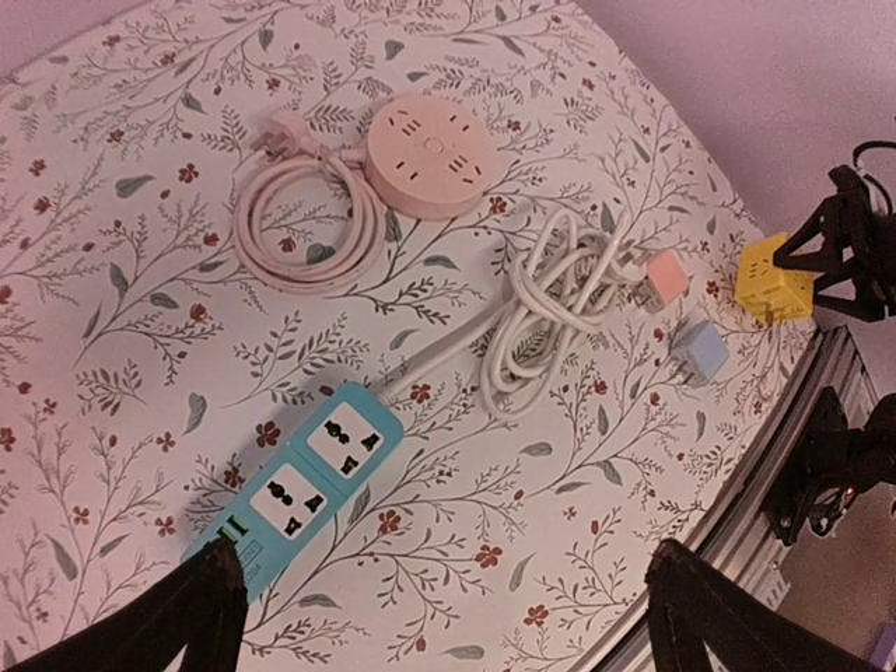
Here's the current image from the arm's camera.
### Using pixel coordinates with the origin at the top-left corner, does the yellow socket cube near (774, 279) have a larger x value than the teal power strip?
Yes

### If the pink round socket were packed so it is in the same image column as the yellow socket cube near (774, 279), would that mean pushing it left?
No

